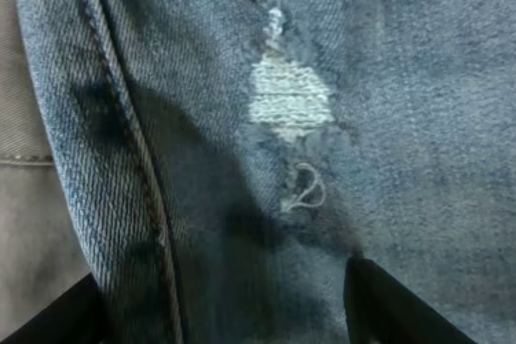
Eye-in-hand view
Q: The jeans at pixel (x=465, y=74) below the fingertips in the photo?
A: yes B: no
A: B
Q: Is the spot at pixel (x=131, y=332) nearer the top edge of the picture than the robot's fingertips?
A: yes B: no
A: B
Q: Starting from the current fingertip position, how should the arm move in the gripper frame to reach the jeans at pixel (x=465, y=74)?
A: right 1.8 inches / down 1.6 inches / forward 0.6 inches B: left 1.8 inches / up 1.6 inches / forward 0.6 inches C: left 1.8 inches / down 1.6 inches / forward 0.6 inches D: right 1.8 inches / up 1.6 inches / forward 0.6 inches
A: D
